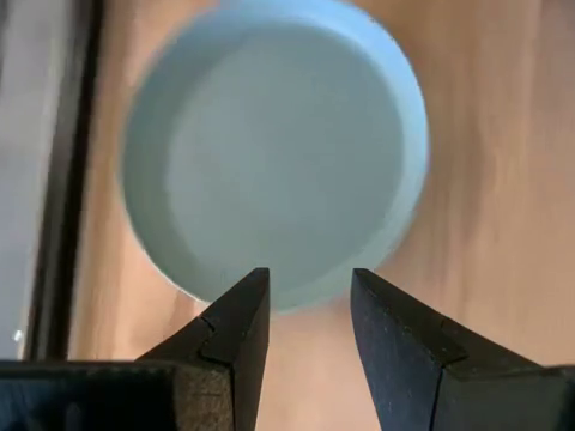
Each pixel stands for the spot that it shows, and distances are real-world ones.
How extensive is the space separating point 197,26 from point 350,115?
0.109 meters

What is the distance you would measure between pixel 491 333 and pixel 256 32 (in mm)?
219

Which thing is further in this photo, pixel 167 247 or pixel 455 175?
pixel 167 247

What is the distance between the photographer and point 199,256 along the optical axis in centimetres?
24.7

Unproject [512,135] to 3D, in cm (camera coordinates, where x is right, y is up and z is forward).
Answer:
(11.8, 4.2, 20.4)

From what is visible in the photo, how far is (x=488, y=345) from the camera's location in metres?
0.065

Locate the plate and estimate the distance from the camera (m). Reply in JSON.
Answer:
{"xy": [272, 144], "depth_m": 0.239}

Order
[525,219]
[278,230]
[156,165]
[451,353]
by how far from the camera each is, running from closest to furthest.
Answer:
[451,353]
[525,219]
[278,230]
[156,165]

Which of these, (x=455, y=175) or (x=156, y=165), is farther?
(x=156, y=165)

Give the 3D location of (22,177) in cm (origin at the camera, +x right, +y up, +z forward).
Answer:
(-21.0, 3.0, 30.1)

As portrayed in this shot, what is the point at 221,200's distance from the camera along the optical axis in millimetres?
246

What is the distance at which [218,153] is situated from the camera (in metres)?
0.249

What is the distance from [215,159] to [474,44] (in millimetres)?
164

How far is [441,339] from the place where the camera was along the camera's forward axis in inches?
2.62

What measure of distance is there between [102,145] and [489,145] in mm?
248

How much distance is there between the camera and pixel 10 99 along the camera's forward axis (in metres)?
0.310

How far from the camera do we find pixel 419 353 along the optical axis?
0.066 m

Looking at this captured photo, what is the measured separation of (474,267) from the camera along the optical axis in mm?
204
